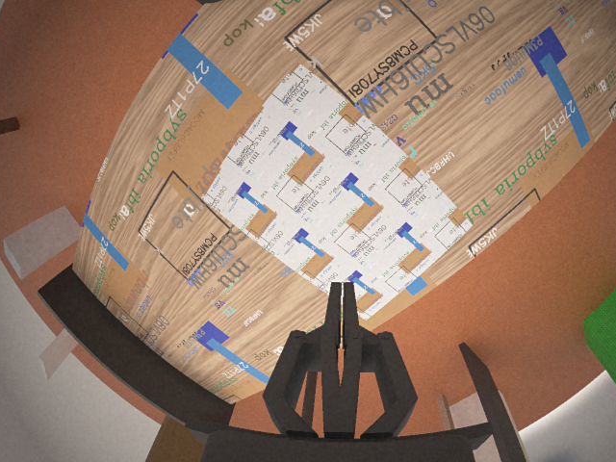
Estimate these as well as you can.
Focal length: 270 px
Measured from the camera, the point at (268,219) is 34 centimetres away.
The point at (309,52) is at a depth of 25 centimetres.
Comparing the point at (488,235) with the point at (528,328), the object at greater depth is the point at (528,328).
